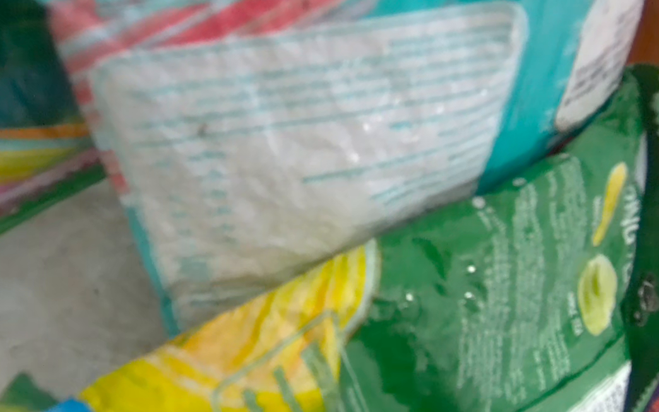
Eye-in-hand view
distance from camera to point (494,311) ... 3.1 in
point (256,194) depth ... 2.4 in
real distance point (618,190) to point (494,311) ... 1.7 in
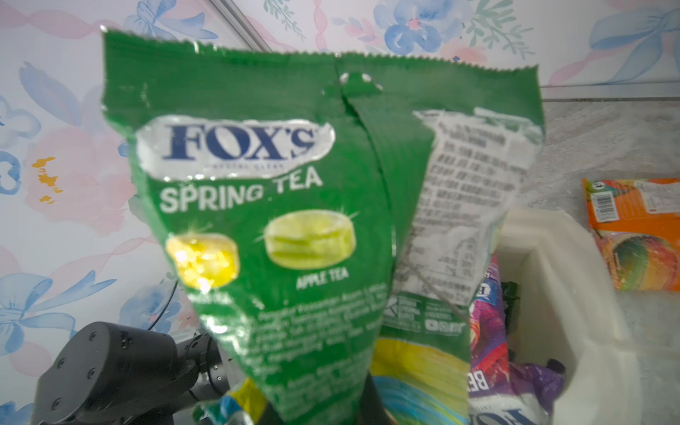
distance from camera to point (593,165) ... 13.3 in
point (51,180) depth ... 16.0 in
real distance point (575,161) to point (395,177) ... 18.1 in
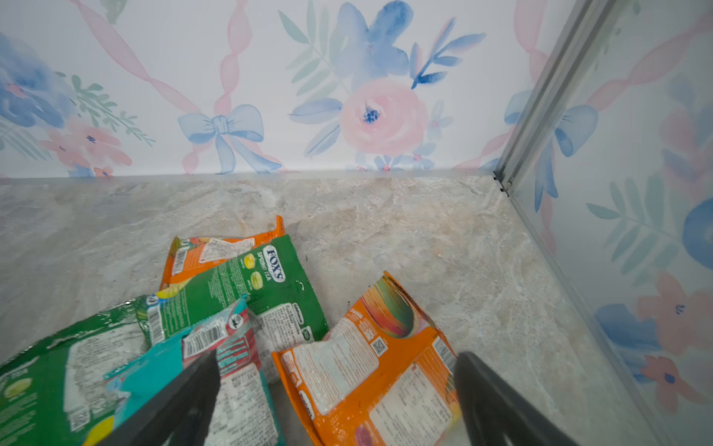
distance from camera to point (303,62) ... 14.2 in
point (40,304) depth ... 12.1 in
real distance point (565,206) to point (436,278) ... 9.2 in
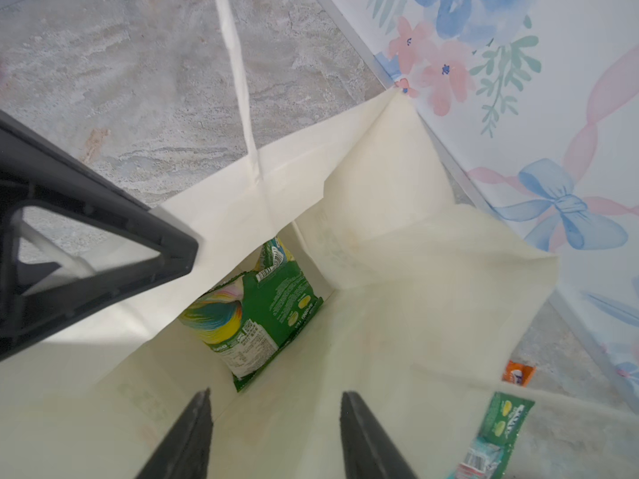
distance from camera to point (565,193) ... 17.9 in
point (582,332) depth ... 21.2 in
real distance point (582,332) to point (329,153) ... 23.0 in
